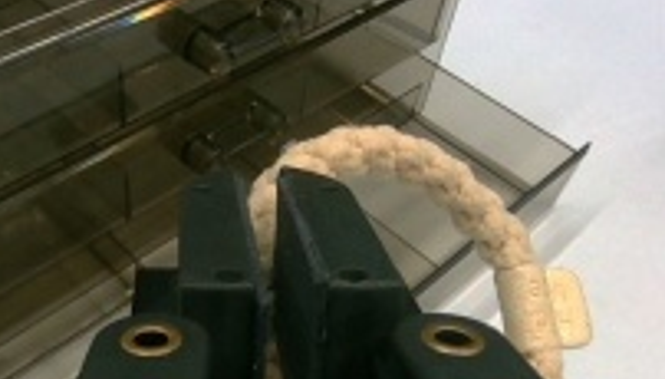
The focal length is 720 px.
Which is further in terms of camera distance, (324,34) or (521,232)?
(324,34)

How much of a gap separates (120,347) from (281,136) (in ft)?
0.560

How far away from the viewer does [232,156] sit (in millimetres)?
215

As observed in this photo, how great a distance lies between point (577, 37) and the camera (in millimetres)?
387

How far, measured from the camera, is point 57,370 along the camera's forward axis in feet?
0.654

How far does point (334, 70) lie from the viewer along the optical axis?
0.244 metres

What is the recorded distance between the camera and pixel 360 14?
23.9 cm

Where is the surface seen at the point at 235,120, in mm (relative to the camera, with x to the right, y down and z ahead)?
(-29, -20, 213)

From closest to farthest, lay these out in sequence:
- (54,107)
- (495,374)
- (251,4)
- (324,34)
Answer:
(495,374) < (54,107) < (251,4) < (324,34)

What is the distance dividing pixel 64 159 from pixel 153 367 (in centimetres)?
11.4

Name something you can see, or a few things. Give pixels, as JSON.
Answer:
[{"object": "cream braided rope ring", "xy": [436, 186]}]

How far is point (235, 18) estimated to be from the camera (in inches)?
7.44

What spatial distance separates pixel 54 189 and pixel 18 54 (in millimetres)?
39

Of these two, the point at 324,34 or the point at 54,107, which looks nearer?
the point at 54,107

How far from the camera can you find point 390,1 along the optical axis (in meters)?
0.248

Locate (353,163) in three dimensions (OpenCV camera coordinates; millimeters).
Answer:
(3, -4, 115)

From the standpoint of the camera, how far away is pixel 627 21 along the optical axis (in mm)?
405

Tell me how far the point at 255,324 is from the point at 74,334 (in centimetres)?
14.8
